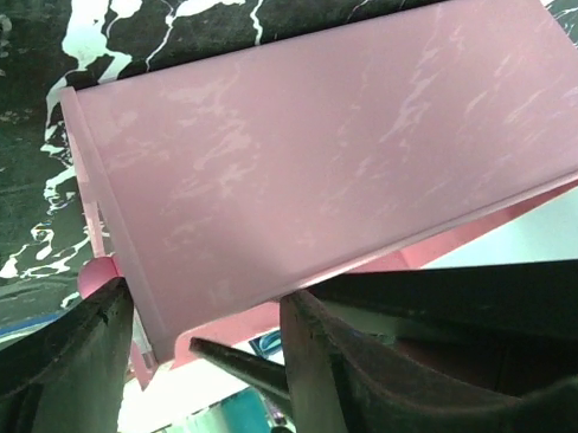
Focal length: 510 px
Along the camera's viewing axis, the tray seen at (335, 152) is 0.148 metres out.
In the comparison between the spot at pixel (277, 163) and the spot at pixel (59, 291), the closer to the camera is the spot at pixel (277, 163).
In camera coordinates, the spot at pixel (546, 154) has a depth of 0.172 metres.
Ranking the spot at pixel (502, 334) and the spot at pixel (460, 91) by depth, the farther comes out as the spot at pixel (460, 91).
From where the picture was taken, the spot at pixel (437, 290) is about 0.153 metres away.
